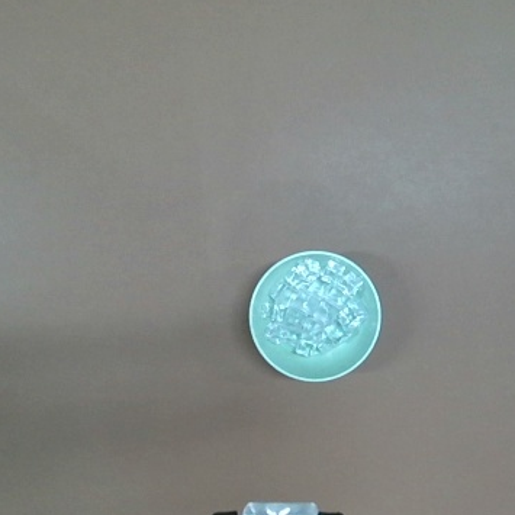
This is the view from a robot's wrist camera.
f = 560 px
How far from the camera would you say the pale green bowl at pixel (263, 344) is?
Seen from the camera, the pale green bowl at pixel (263, 344) lies at a depth of 23.3 inches.
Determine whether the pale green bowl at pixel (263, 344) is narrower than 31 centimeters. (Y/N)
Y
